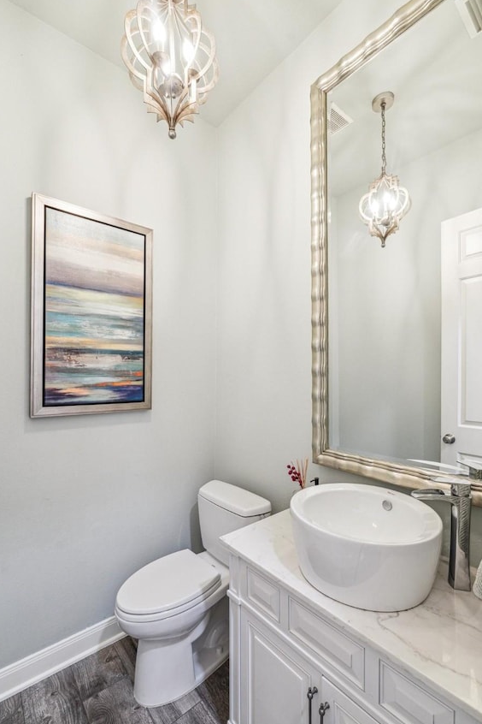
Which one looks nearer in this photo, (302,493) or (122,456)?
(302,493)

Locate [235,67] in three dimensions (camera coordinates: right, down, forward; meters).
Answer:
(-0.02, -1.44, 1.75)

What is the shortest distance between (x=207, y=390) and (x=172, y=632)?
1169mm

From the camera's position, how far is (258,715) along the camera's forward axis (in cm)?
104

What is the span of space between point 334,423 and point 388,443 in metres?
0.24

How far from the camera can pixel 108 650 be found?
1614 mm

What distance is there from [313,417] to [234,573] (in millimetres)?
671

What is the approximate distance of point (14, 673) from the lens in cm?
139

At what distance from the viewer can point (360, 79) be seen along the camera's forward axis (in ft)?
4.43

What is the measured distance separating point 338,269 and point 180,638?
5.46 ft

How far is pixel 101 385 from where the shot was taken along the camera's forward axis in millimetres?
1647

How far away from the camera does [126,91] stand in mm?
1793

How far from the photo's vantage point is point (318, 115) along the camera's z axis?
1.48 m

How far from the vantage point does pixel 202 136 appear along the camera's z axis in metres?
2.08

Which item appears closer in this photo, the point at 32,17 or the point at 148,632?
the point at 148,632

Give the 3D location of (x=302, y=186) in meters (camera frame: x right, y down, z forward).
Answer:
(0.28, -0.79, 1.58)

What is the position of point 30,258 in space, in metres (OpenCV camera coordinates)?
(-0.88, -0.43, 1.49)

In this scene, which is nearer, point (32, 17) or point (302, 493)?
point (302, 493)

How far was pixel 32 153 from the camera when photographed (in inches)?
59.6

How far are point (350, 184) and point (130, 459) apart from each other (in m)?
1.60

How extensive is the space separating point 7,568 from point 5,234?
1365 mm
